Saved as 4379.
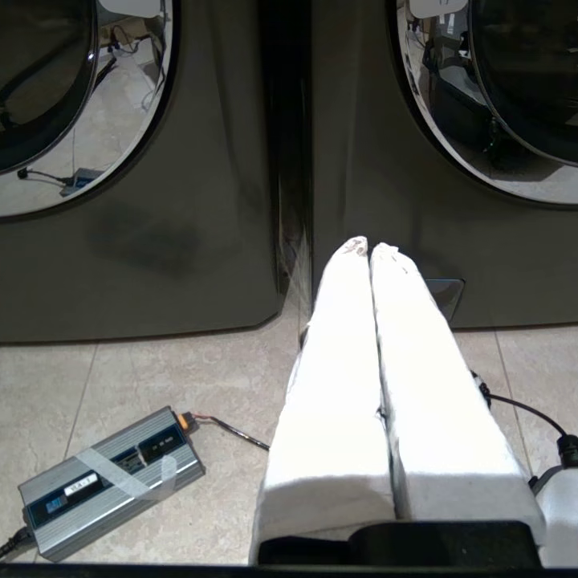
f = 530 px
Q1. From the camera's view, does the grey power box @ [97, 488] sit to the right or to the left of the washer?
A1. Left.

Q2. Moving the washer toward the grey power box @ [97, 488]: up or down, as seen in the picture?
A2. Down.

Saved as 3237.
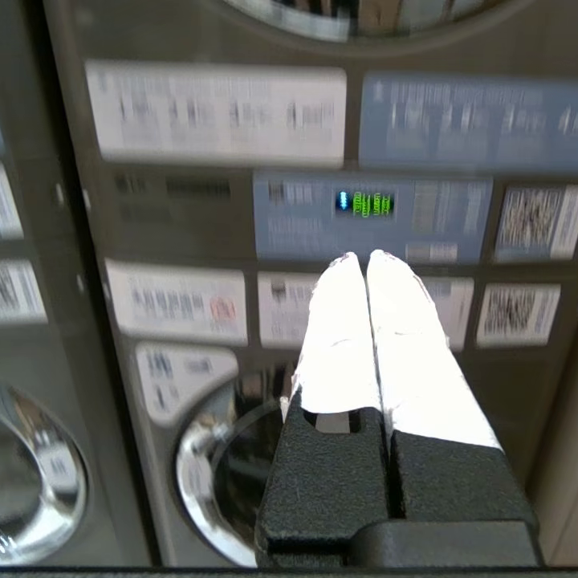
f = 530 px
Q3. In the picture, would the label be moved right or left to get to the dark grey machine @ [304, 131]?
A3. Right.

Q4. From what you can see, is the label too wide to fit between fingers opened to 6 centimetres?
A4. Yes.

